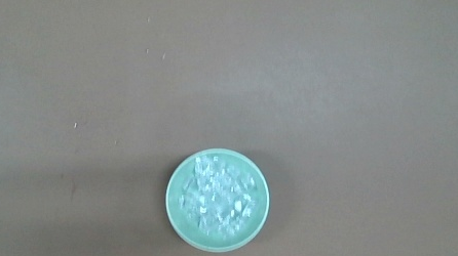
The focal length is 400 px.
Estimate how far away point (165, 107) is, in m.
0.549
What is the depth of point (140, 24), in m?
0.532
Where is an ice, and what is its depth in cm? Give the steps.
Location: (218, 196)
Edge pixels: (185, 181), (250, 214)
Size in pixels = √((250 − 185)² + (214 − 181)²) = 73 px
Physical size ≈ 9.9 cm
Distance from the camera = focal length × physical size / size in pixels = 400 × 9.9 / 73 = 54.2 cm
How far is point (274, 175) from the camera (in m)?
0.562
